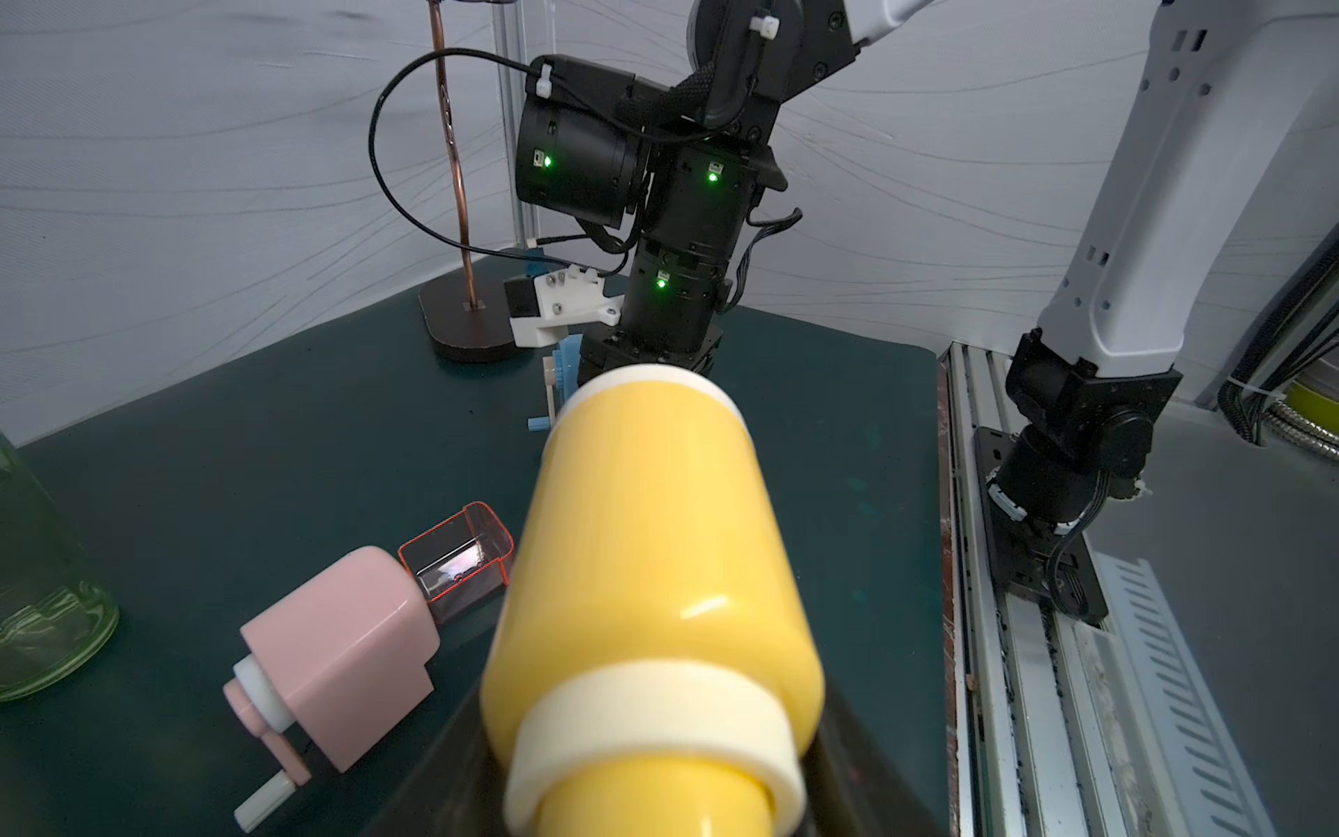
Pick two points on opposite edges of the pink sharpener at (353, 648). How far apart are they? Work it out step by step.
True span ≈ 8.2 cm
Endpoints: (307, 581), (401, 718)
Apparent span = sqrt((401 - 307)^2 + (718 - 581)^2) = 166 px
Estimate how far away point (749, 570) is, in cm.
6.8
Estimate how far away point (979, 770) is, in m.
0.26
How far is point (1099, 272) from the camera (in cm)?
29.0
